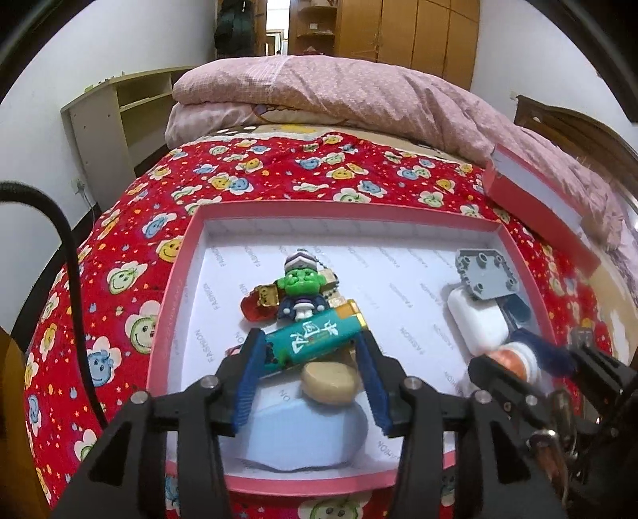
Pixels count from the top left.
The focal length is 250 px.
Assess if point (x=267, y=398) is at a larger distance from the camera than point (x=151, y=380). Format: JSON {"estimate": true}
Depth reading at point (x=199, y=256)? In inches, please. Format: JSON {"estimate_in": 6.6}
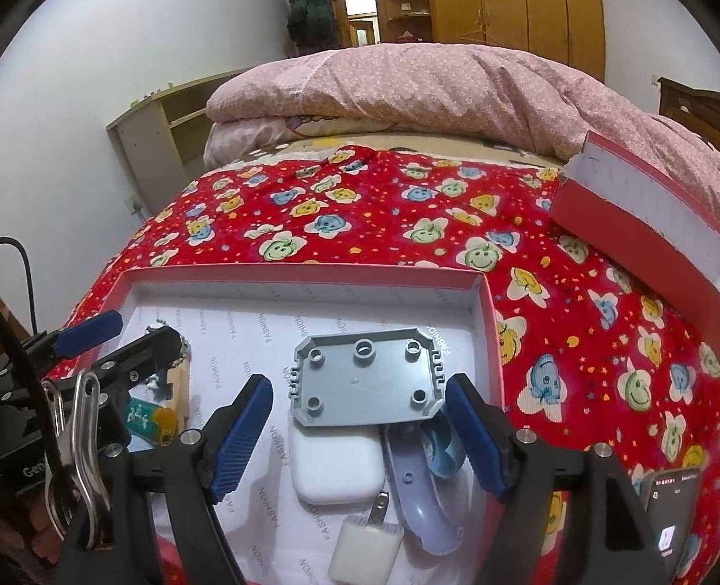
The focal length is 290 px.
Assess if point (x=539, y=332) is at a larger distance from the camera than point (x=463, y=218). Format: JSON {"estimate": false}
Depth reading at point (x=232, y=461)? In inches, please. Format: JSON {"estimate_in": 2.8}
